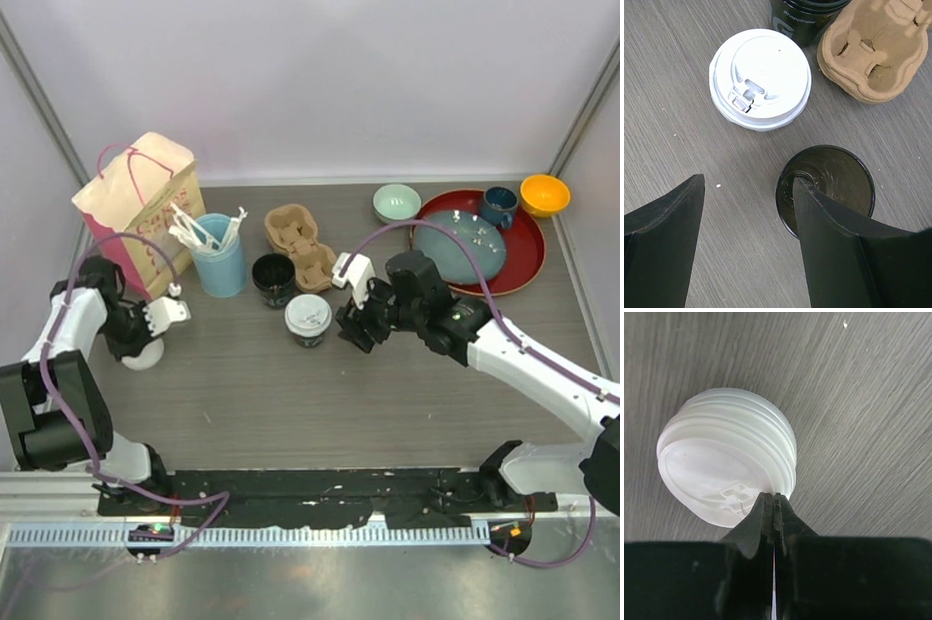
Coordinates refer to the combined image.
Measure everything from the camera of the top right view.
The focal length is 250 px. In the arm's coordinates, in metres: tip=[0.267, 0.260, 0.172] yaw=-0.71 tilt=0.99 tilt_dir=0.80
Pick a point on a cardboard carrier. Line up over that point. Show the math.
Cardboard carrier: pixel (873, 51)
Going straight down, the gripper lands at: (738, 182)
Error right in the image ≈ 0.160 m
Error up in the image ≈ 0.159 m
Image right, in the arm's axes = (cos(yaw), sin(yaw)) = (cos(-0.71), sin(-0.71)) = (0.758, -0.652)
Image up, in the arm's axes = (-sin(yaw), cos(yaw)) = (0.652, 0.758)
Move = error right * image right + error up * image up = 0.160 * (0.758, -0.652) + 0.159 * (0.652, 0.758) = (0.225, 0.016) m
Target = tip + move = (0.267, 0.260) + (0.225, 0.016) = (0.492, 0.276) m
Length of the move = sqrt(0.225^2 + 0.016^2) = 0.226 m
Lined up before moving (within 0.02 m)? 0.226 >= 0.02, so no
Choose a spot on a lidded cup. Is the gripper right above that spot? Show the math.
Lidded cup: pixel (759, 79)
Going straight down, the gripper lands at: (738, 182)
Error right in the image ≈ 0.014 m
Error up in the image ≈ 0.088 m
Image right, in the arm's axes = (cos(yaw), sin(yaw)) = (cos(-0.71), sin(-0.71)) = (0.758, -0.652)
Image up, in the arm's axes = (-sin(yaw), cos(yaw)) = (0.652, 0.758)
Move = error right * image right + error up * image up = 0.014 * (0.758, -0.652) + 0.088 * (0.652, 0.758) = (0.068, 0.058) m
Target = tip + move = (0.267, 0.260) + (0.068, 0.058) = (0.335, 0.318) m
Length of the move = sqrt(0.068^2 + 0.058^2) = 0.089 m
Lined up (within 0.02 m)? 0.089 >= 0.02, so no
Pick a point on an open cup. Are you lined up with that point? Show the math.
Open cup: pixel (837, 174)
Going straight down, the gripper lands at: (738, 182)
Error right in the image ≈ 0.101 m
Error up in the image ≈ 0.009 m
Image right, in the arm's axes = (cos(yaw), sin(yaw)) = (cos(-0.71), sin(-0.71)) = (0.758, -0.652)
Image up, in the arm's axes = (-sin(yaw), cos(yaw)) = (0.652, 0.758)
Move = error right * image right + error up * image up = 0.101 * (0.758, -0.652) + 0.009 * (0.652, 0.758) = (0.082, -0.059) m
Target = tip + move = (0.267, 0.260) + (0.082, -0.059) = (0.349, 0.201) m
Length of the move = sqrt(0.082^2 + (-0.059)^2) = 0.101 m
Lined up (within 0.02 m)? 0.101 >= 0.02, so no
